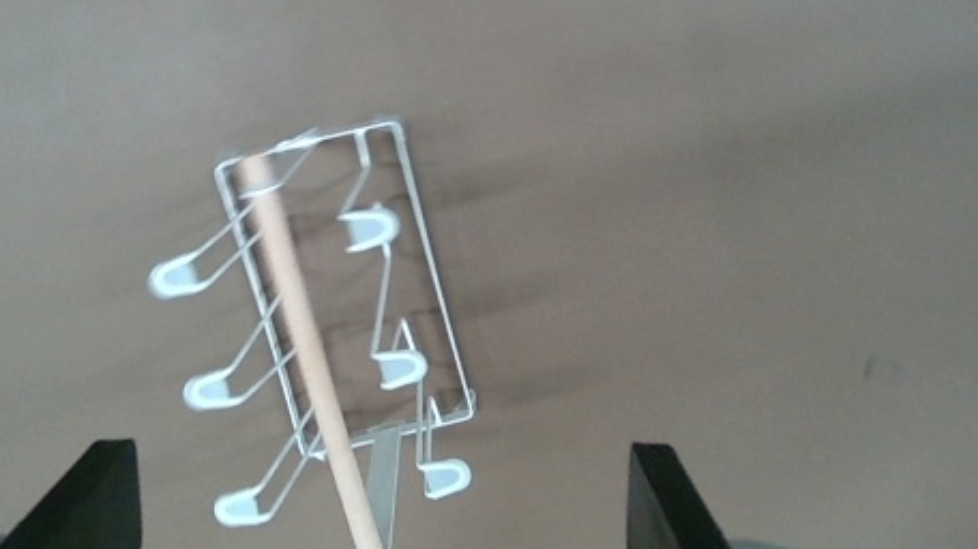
<question>What planar nudge makes the fingers point straight at the wooden rod at (273,245)?</question>
<answer>72 millimetres to the left, then 6 millimetres up</answer>
<question>tool tip to the rack at (402,357), distance please</question>
<answer>286 millimetres</answer>
<question>If the hand keeps moving straight where it points, how far until the fingertips are level with the wooden rod at (273,245)?</question>
<answer>257 millimetres</answer>
